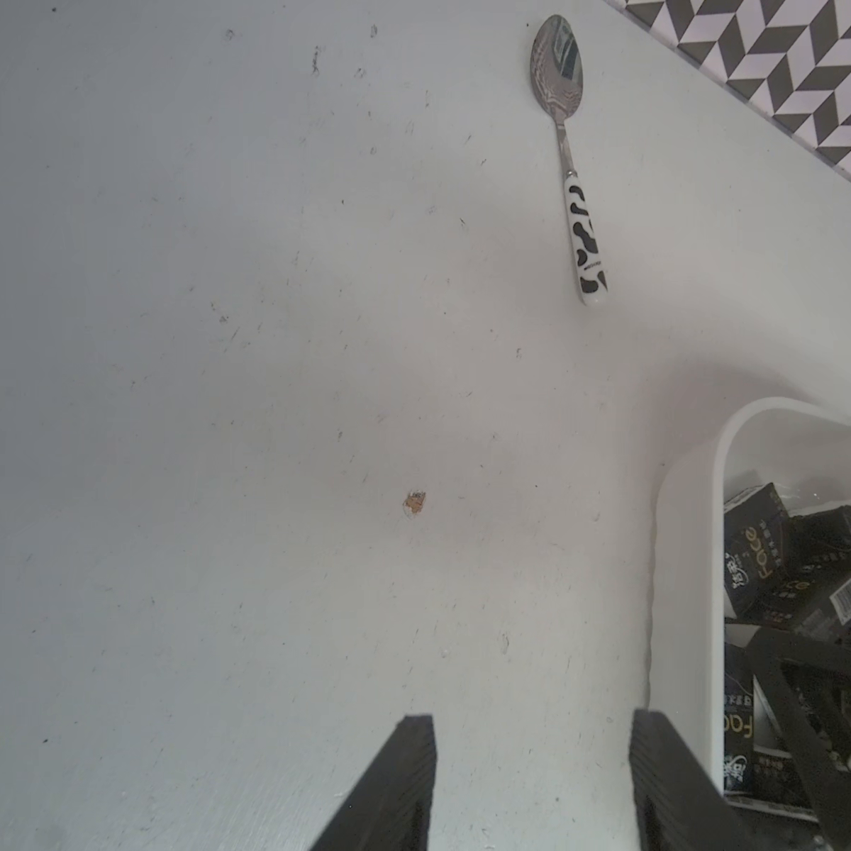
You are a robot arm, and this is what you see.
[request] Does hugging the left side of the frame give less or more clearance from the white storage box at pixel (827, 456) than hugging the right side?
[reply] More.
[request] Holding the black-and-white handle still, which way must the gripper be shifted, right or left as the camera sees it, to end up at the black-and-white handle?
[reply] Right.
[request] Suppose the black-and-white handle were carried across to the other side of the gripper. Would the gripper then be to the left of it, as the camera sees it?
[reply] No.
